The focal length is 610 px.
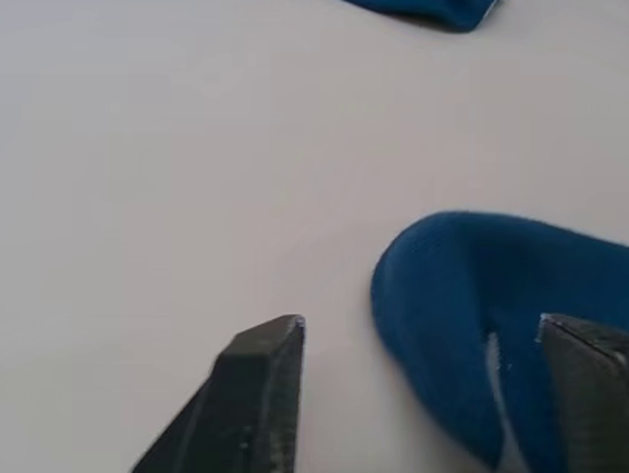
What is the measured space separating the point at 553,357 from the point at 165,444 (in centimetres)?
5.8

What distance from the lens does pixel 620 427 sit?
66 mm

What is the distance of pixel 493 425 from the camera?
9.6cm

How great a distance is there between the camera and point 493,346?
109mm

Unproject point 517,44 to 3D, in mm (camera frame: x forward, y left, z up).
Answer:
(243, -81, 76)

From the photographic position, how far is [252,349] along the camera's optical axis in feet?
0.269

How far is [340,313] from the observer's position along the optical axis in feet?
0.406

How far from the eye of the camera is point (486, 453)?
0.096m

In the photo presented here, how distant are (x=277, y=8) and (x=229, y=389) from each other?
0.180 metres

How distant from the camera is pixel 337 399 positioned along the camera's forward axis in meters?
0.108

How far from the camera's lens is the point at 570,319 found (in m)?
0.091

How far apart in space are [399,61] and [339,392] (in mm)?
136

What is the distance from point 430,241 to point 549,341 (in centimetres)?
3.1

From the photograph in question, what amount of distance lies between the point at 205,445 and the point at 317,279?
0.067 meters

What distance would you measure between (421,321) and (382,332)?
0.55 inches

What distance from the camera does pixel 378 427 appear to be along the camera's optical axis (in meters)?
0.105

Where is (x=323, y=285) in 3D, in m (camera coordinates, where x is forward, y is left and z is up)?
(0.128, -0.002, -0.010)

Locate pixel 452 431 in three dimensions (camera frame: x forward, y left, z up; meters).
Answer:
(0.100, -0.023, -0.033)
